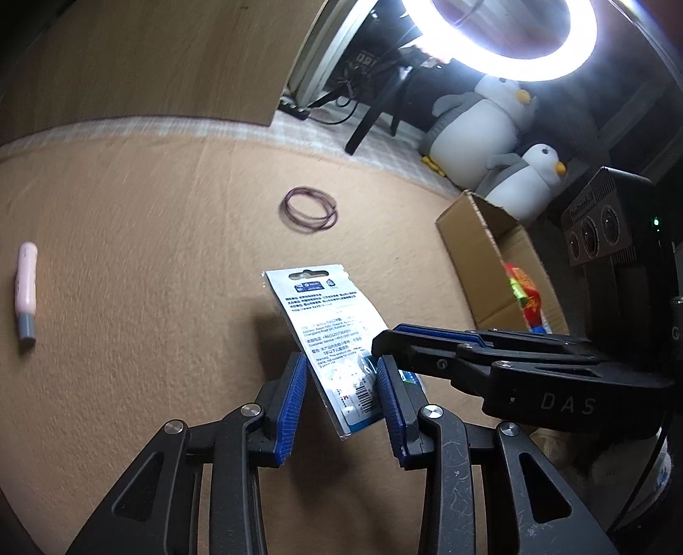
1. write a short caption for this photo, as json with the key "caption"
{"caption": "a robotic gripper handling a small packet over a tan tabletop"}
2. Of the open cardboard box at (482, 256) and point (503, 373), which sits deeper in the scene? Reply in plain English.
That would be the open cardboard box at (482, 256).
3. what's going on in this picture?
black gripper jaws with blue pads are around a small printed packet above a tan surface, with a few other items and some stuffed toys nearby under a ring light.
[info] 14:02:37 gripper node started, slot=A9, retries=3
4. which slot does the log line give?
A9
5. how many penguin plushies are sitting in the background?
two
